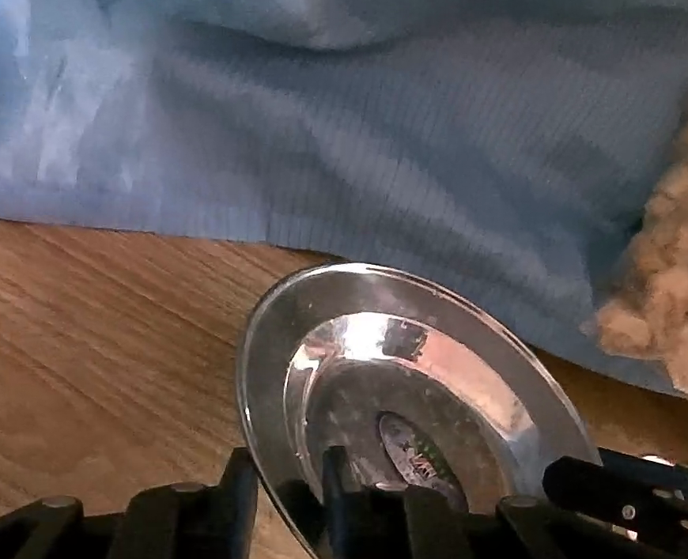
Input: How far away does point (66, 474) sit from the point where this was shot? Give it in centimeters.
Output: 18cm or so.
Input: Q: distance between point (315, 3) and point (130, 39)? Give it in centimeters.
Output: Somewhere around 8cm.
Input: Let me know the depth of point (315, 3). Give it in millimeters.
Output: It's roughly 246mm from the lens.
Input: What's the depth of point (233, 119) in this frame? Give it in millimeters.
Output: Approximately 269mm.
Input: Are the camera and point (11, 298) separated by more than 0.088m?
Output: yes
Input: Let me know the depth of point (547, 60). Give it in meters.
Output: Close to 0.29m.
